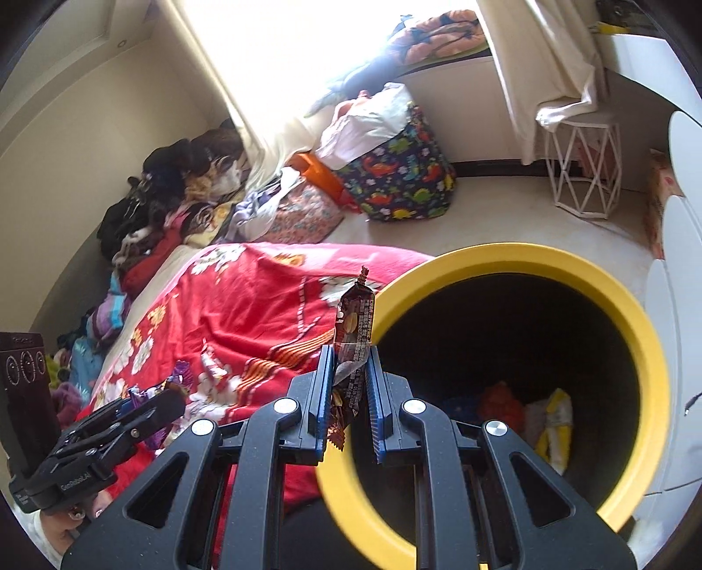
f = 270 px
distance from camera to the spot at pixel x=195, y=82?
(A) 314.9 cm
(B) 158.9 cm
(B) 158.9 cm
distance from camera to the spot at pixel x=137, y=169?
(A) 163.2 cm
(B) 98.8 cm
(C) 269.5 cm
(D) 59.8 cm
(A) 163.2 cm
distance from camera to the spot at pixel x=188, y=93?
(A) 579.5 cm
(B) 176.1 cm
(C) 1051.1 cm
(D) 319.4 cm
(B) 176.1 cm
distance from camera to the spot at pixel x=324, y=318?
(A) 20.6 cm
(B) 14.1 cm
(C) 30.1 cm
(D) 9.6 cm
(C) 30.1 cm
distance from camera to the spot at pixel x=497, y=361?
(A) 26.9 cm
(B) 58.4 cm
(A) 26.9 cm
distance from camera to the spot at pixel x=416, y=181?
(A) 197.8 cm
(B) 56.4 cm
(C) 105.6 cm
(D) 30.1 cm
(C) 105.6 cm
